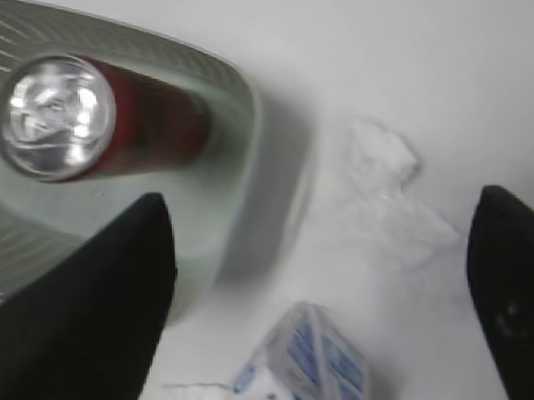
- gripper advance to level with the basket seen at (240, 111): 24 cm
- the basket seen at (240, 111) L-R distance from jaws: left by 5 cm
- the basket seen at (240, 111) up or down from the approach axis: down
